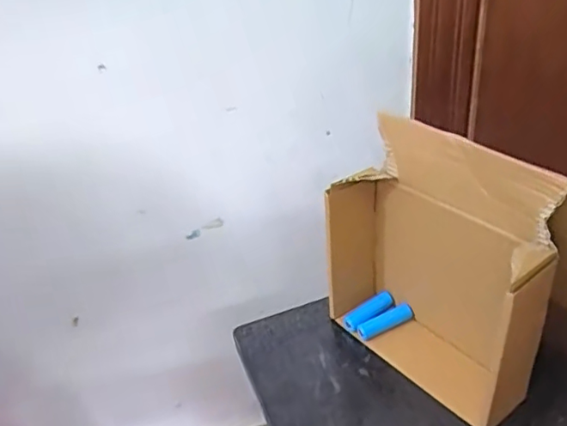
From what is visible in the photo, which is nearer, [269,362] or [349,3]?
[269,362]

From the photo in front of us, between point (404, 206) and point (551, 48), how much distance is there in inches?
15.65

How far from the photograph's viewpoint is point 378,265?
0.495 metres

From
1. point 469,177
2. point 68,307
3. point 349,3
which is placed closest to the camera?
point 469,177

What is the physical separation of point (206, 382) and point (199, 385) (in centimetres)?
1.1

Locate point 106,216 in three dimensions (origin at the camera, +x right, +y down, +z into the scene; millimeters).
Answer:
(-215, 5, 681)

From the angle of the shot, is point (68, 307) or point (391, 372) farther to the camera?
point (68, 307)

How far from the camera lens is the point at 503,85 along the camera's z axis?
0.725 meters

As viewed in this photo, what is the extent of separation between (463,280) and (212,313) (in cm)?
42.0

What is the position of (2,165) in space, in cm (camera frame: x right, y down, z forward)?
(-28.4, -4.8, 56.7)

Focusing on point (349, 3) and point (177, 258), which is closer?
point (349, 3)

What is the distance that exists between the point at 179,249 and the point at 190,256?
1.7 cm

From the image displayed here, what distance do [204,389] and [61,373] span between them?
204 mm

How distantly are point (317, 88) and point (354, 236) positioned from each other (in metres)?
0.319

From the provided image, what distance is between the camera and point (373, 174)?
0.433 m

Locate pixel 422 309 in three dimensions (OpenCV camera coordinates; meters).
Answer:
(0.122, 0.085, 0.492)

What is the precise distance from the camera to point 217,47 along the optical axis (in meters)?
0.503

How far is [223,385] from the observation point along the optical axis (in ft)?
2.774

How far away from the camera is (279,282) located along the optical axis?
2.609 ft

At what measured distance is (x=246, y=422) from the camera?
89.2 centimetres

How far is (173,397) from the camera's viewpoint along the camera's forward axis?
82.8 cm

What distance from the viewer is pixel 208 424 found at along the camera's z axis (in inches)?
34.38

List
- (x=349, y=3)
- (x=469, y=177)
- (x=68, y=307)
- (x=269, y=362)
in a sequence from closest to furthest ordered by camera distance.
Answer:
(x=469, y=177) < (x=269, y=362) < (x=349, y=3) < (x=68, y=307)
